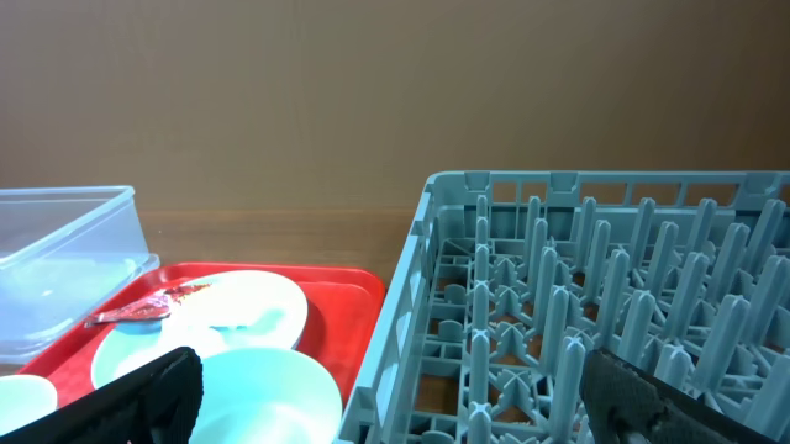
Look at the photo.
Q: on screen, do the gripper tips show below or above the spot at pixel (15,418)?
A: In the photo, the gripper tips are above the spot at pixel (15,418).
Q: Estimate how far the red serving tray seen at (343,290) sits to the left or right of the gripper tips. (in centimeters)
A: Just about 5.5 centimeters left.
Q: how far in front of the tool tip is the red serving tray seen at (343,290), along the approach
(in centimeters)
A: Estimated 30.2 centimeters.
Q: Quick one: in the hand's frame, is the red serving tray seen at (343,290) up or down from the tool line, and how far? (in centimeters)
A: You'd move 18.5 centimeters down.
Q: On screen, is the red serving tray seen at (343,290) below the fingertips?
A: No.
